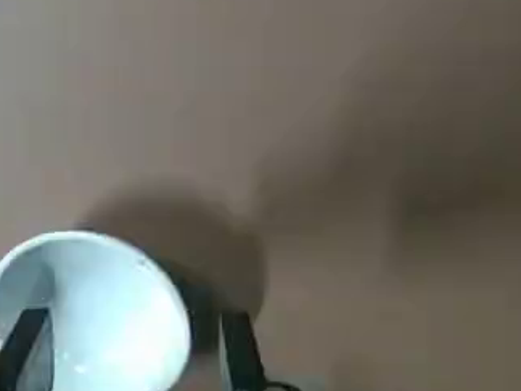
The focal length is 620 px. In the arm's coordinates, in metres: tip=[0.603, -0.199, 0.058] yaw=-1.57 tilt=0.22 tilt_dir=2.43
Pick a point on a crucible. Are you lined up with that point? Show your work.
Crucible: at (106, 325)
Where the gripper would land: (159, 274)
Offset right in the image ≈ -0.020 m
Offset up in the image ≈ -0.029 m
Image right, in the arm's axes = (cos(yaw), sin(yaw)) = (cos(-1.57), sin(-1.57)) = (0.001, -1.000)
Image up, in the arm's axes = (-sin(yaw), cos(yaw)) = (1.000, 0.001)
Move = offset right · image right + offset up · image up = -0.020 · (0.001, -1.000) + (-0.029) · (1.000, 0.001) = (-0.029, 0.020) m
Target = tip + move = (0.603, -0.199) + (-0.029, 0.020) = (0.574, -0.179) m
Length of the move = √((-0.029)² + 0.020²) = 0.035 m
Lined up (within 0.02 m)? 0.035 ≥ 0.02, so no
